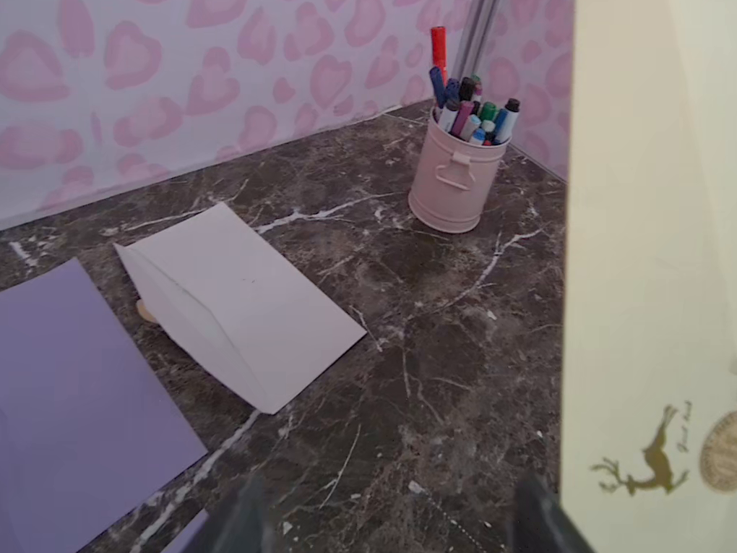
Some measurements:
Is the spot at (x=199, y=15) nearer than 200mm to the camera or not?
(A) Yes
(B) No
B
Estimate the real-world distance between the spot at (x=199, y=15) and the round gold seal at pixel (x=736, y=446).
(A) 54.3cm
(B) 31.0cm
A
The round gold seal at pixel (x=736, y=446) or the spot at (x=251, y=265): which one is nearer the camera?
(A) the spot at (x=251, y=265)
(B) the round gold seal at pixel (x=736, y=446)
B
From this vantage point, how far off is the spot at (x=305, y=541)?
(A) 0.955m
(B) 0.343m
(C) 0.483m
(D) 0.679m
B
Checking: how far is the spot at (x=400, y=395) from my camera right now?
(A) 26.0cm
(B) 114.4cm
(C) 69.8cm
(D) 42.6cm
D
